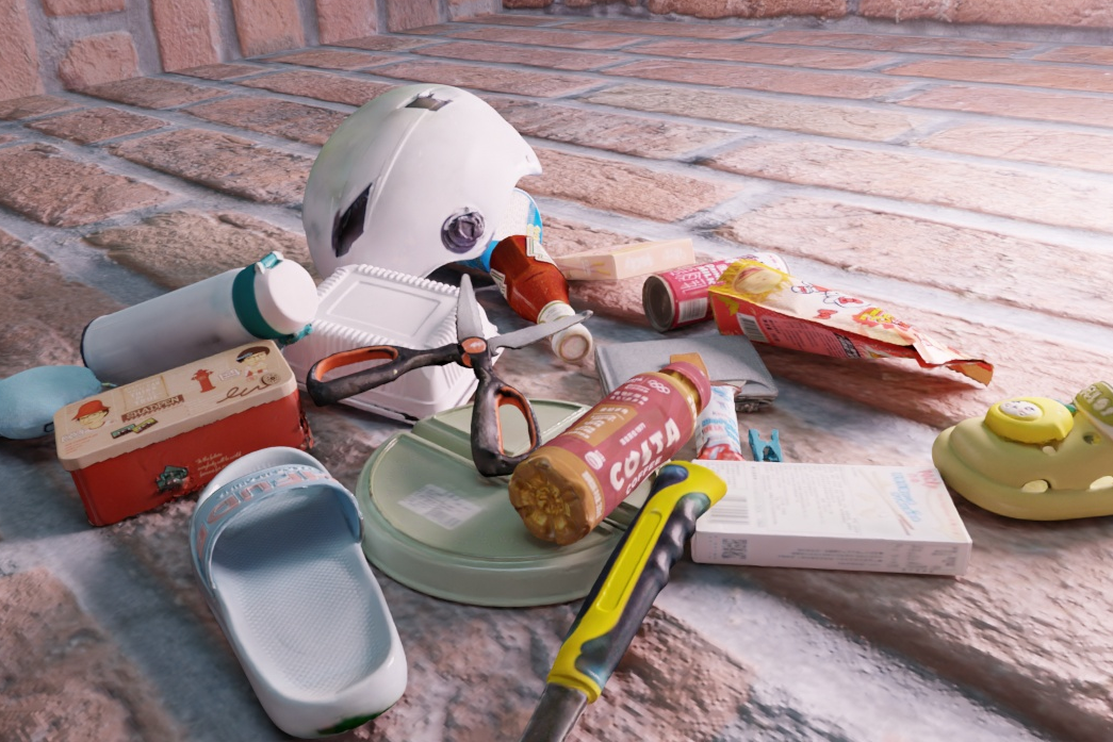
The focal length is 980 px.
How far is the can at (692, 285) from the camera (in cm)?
91.4
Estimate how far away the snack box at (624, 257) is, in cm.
97.3
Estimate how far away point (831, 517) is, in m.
0.599
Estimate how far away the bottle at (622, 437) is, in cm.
62.3
